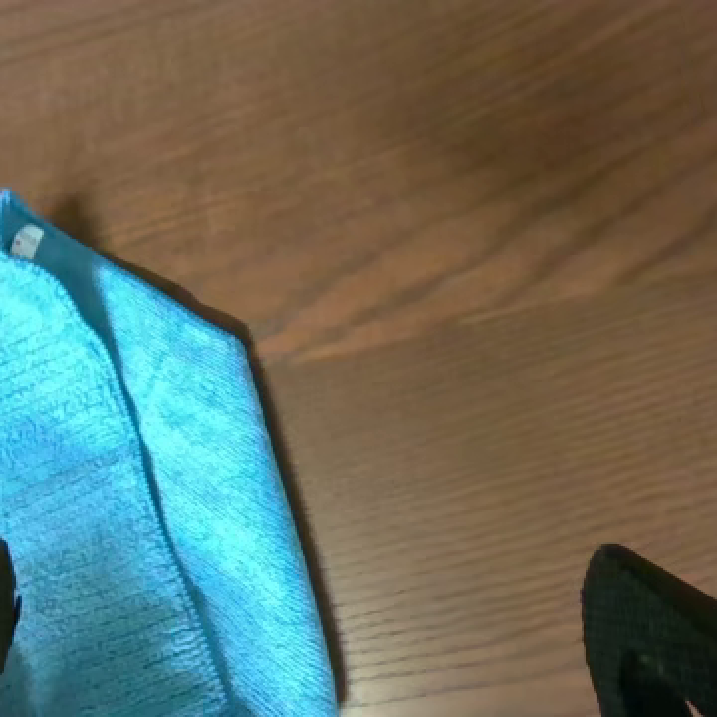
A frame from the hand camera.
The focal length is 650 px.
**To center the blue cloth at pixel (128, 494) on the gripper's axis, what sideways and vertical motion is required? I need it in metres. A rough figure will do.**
0.08 left, 0.11 down

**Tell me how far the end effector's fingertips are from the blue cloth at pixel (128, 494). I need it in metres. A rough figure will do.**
0.21

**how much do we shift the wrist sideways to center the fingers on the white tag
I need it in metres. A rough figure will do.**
0.12 left

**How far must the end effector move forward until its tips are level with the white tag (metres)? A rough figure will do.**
0.22

